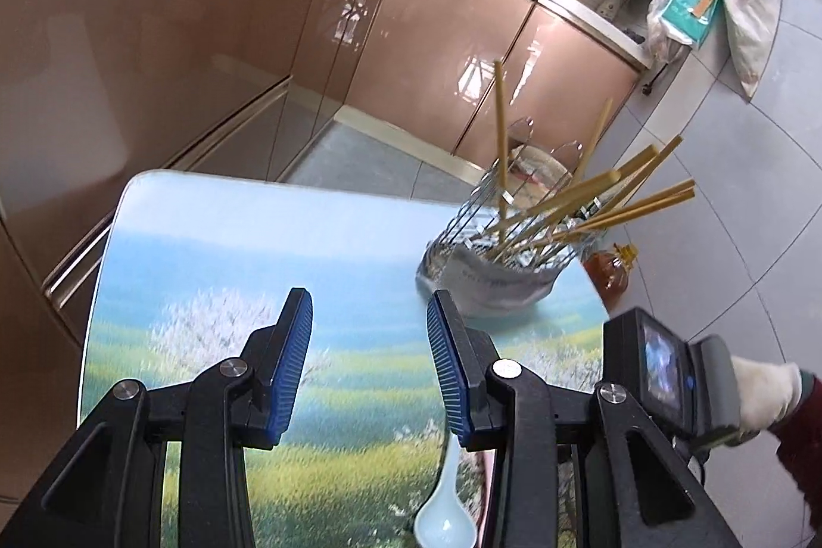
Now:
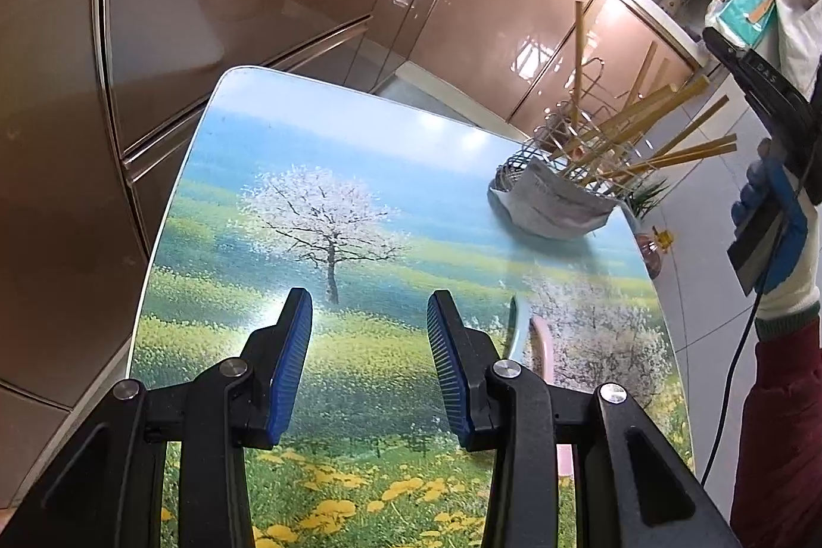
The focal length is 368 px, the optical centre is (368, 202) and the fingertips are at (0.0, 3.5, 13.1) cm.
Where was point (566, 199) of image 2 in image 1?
[500, 281]
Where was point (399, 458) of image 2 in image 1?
out of view
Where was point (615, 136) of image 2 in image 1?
[547, 217]
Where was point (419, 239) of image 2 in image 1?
[338, 353]
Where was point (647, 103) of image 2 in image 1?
[580, 188]
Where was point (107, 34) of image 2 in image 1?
out of view
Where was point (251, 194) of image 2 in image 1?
[159, 331]
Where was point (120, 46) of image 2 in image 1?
[8, 173]
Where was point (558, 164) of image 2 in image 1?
[489, 242]
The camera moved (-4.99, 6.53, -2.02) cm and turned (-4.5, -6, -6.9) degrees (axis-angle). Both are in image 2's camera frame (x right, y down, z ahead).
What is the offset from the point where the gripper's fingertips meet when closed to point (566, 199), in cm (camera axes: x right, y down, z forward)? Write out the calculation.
Match in image 1: (500, 281)
Lens distortion: too large to triangulate
Estimated depth ≈ 31.6 cm
Right of the camera ≈ 18.9 cm
Down from the camera ≈ -0.3 cm
Offset = (right, down, depth) − fingertips = (18.9, -0.3, 31.6) − (0.0, 3.5, 13.1) = (18.9, -3.8, 18.5) cm
Between the fingers? no
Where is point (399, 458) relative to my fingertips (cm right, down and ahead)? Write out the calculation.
Match in image 1: out of view, so can't triangulate
Estimated depth ≈ 19.0 cm
Right of the camera ≈ 2.0 cm
Down from the camera ≈ 16.2 cm
Offset = (right, down, depth) − fingertips = (2.0, 16.2, 19.0) − (0.0, 3.5, 13.1) = (2.0, 12.7, 5.9) cm
Between the fingers? no
